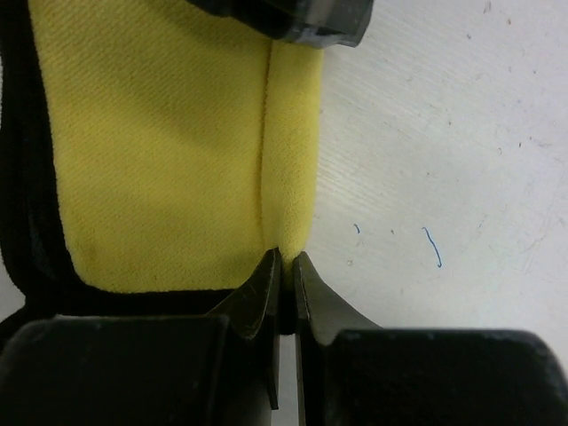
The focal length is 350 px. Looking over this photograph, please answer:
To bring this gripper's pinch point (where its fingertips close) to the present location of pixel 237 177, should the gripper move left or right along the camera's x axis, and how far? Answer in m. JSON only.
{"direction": "left", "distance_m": 0.023}

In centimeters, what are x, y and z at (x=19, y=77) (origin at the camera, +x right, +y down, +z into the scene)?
(-11.4, -5.9, 14.5)

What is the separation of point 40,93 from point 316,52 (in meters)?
0.12

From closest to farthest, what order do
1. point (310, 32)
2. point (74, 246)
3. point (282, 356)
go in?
point (310, 32) < point (74, 246) < point (282, 356)

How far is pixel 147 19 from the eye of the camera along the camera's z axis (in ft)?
0.49

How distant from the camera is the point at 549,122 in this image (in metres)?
0.20

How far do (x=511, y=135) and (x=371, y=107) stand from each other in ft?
0.28

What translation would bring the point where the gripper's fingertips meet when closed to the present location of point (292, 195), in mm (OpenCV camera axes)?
(2, -28, 2)

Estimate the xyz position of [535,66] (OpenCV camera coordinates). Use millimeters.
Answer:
(139, -87, 196)

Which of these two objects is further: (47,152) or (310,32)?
(47,152)

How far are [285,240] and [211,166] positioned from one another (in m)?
0.05

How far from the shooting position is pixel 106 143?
149mm

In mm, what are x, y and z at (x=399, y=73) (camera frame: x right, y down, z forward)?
(57, -76, 181)

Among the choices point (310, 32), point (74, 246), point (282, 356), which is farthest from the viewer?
point (282, 356)

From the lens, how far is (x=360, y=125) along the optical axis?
178 mm

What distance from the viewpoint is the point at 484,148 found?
0.19 m

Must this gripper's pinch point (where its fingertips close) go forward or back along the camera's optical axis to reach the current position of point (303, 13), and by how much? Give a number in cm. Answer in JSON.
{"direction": "back", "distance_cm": 8.0}

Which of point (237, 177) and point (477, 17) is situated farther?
point (477, 17)

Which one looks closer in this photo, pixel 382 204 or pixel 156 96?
pixel 156 96

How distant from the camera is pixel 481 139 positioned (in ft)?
0.63

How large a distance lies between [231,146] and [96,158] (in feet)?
0.19

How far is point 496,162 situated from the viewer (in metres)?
0.19

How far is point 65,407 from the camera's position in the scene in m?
0.03

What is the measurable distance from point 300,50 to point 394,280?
12.3 cm

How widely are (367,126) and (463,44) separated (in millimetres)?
72

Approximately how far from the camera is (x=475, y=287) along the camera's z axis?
7.60 inches

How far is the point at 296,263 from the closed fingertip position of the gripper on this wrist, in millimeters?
22
